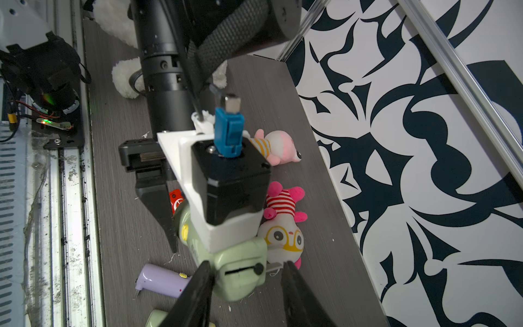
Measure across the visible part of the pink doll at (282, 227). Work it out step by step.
Real size: about 17.7 cm
Endpoints: (277, 262), (289, 189)
Size in pixels = sqrt((289 - 277)^2 + (262 - 189)^2) = 74 px
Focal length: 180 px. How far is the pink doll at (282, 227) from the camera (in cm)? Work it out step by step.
Distance from the camera = focal length * real size / size in pixels = 180 * 17.7 / 74 = 43.1 cm
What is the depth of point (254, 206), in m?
0.087
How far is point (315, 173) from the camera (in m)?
0.672
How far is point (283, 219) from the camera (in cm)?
45.0
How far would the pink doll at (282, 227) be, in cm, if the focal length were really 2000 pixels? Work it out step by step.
Distance from the camera = focal length * real size / size in pixels = 2000 * 17.7 / 74 = 478.4 cm
